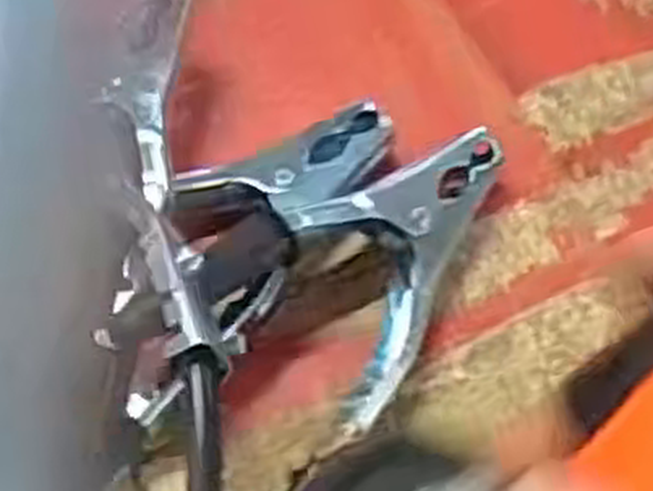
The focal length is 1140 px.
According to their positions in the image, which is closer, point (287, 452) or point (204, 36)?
point (287, 452)

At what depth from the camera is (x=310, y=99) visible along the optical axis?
41.9cm

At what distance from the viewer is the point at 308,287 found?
391mm

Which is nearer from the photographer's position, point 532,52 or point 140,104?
point 140,104

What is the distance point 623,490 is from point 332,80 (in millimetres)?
287

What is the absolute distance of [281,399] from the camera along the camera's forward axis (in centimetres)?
37.4

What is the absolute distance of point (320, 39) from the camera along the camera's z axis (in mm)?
438

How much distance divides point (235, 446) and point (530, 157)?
0.495 feet

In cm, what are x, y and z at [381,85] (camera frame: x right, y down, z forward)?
(2.1, -6.0, 42.6)

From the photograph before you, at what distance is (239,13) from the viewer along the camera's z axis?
0.439 m

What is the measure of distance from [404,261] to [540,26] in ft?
0.416

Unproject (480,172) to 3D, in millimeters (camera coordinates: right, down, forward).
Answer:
(53, -25, 390)

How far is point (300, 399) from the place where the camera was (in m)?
0.373

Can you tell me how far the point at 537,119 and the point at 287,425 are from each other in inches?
5.90

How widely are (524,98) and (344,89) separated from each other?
6.7cm

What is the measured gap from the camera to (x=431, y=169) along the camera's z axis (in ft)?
1.257

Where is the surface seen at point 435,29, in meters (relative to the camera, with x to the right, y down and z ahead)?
(0.042, -0.083, 0.442)

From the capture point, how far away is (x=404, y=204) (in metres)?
0.371

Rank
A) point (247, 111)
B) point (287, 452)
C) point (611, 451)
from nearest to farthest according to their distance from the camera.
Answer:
point (611, 451) → point (287, 452) → point (247, 111)

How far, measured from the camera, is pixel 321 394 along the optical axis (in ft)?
1.221

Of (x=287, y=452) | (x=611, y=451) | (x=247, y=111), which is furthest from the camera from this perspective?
(x=247, y=111)

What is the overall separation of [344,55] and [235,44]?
0.136 feet
